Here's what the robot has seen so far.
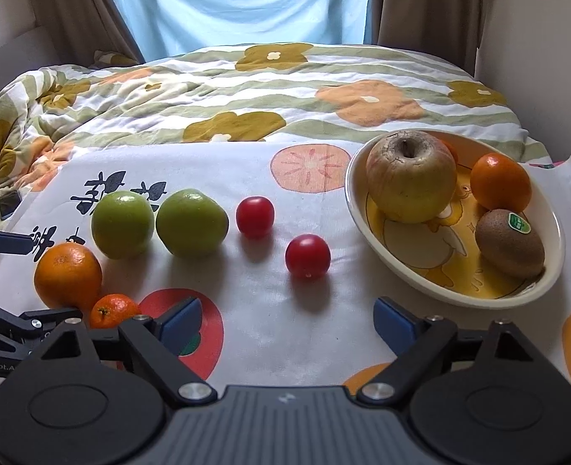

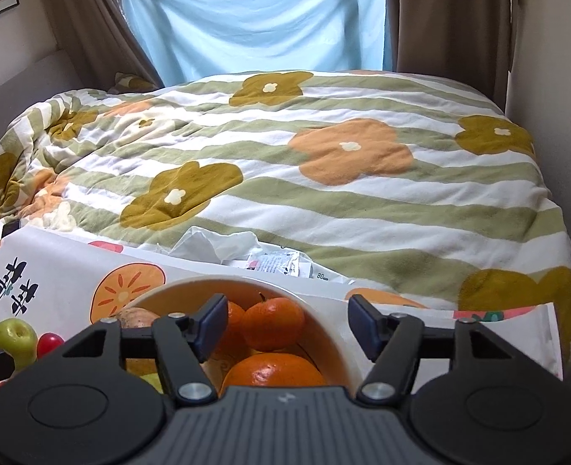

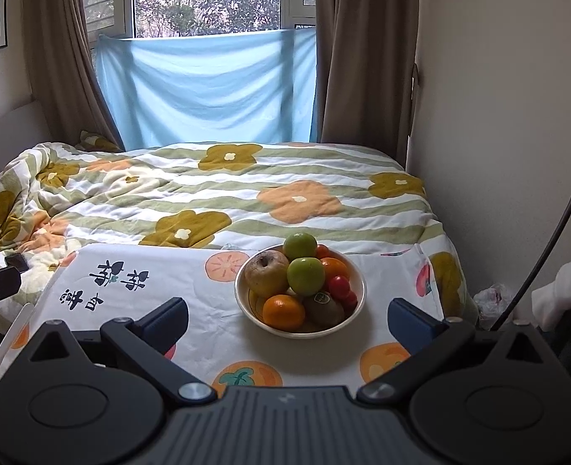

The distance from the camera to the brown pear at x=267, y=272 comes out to 45.4 cm.
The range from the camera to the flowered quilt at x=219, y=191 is 115.1 cm.
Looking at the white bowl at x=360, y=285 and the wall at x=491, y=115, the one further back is the wall.
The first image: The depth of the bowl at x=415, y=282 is 17.6 cm.
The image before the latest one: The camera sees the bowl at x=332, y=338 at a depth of 18.1 cm.
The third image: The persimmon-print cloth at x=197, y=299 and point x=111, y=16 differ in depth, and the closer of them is the persimmon-print cloth at x=197, y=299.
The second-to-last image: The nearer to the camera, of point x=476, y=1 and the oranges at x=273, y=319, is the oranges at x=273, y=319.
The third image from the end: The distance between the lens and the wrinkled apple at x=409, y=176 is 20.1 cm.
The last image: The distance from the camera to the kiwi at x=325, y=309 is 42.8 cm.
